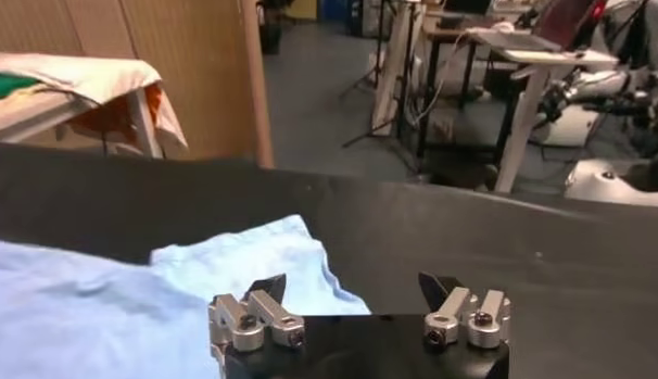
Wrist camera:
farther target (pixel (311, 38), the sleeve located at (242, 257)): Pixel (311, 38).
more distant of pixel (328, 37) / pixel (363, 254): Pixel (328, 37).
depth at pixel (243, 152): 209.9 cm.
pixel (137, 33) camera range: 161.6 cm.
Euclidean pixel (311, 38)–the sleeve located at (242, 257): 565.5 cm.
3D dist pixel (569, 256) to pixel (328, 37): 574.2 cm.
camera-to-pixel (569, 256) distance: 37.9 cm.
